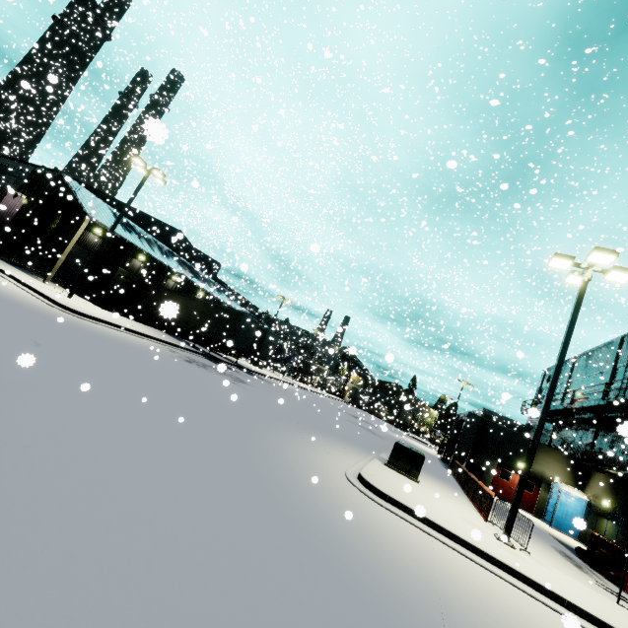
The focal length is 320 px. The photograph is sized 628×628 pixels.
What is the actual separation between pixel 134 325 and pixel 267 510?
786 inches

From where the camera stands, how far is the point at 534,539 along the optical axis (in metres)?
13.7

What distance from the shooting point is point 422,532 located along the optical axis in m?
7.93

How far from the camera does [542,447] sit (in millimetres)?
23773

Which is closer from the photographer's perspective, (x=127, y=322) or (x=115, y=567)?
(x=115, y=567)

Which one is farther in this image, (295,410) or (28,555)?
(295,410)

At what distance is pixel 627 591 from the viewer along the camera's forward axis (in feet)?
37.6

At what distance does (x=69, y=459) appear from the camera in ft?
13.6

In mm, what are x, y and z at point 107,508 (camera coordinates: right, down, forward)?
(-2348, 2214, 3592)

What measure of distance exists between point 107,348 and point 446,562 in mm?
12458

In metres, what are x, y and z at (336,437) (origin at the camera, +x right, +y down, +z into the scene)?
(1.19, 6.57, 16.77)

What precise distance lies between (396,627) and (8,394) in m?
6.56

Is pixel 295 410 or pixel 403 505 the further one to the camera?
pixel 295 410

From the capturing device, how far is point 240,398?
14543 mm

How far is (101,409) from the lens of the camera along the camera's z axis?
6.16m

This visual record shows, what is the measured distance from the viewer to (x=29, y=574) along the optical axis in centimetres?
247

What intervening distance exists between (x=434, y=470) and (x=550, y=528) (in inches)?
324

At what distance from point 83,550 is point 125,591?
0.58 metres

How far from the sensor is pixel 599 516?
19.6m

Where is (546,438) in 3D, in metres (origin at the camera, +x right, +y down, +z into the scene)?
(22.72, 12.18, 30.83)

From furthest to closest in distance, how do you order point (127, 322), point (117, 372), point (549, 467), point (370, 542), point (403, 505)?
point (549, 467) → point (127, 322) → point (117, 372) → point (403, 505) → point (370, 542)

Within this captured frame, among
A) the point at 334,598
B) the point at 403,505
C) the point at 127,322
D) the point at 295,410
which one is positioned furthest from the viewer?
the point at 127,322

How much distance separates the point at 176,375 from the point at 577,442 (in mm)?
30528
